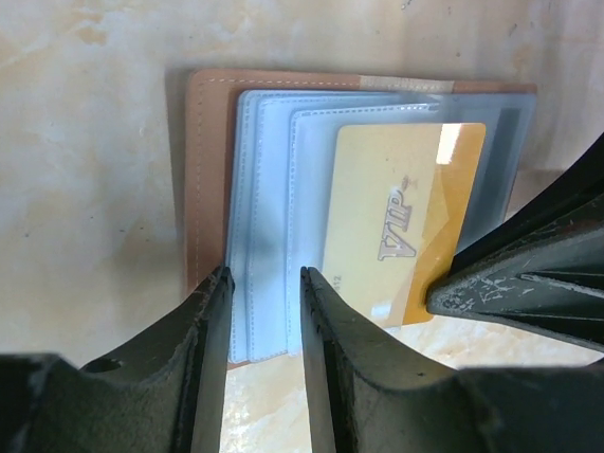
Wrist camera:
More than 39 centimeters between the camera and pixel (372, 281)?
no
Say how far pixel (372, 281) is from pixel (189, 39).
about 10.6 centimeters
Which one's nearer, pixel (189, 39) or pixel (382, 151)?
pixel (189, 39)
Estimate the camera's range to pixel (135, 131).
about 12.8 centimeters
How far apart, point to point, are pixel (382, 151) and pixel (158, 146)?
about 7.3 centimeters
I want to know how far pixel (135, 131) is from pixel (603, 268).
about 16.7 centimeters
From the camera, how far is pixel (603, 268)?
about 17.2 centimeters
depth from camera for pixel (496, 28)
about 19.9 centimeters
